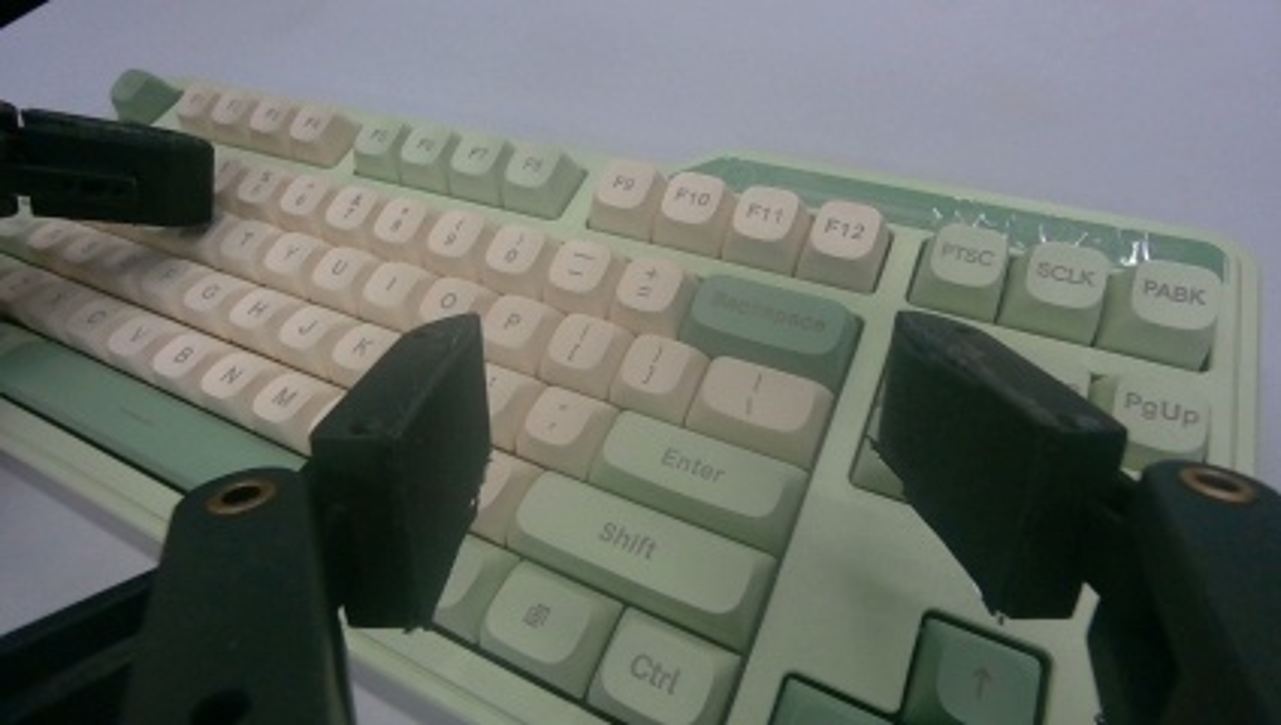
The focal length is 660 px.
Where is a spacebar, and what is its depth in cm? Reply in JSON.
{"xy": [131, 418], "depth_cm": 16.0}
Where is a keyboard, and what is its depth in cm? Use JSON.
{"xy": [705, 578], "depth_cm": 11.7}
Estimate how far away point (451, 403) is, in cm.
8.3
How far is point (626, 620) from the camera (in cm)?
11.7
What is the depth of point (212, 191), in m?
0.191
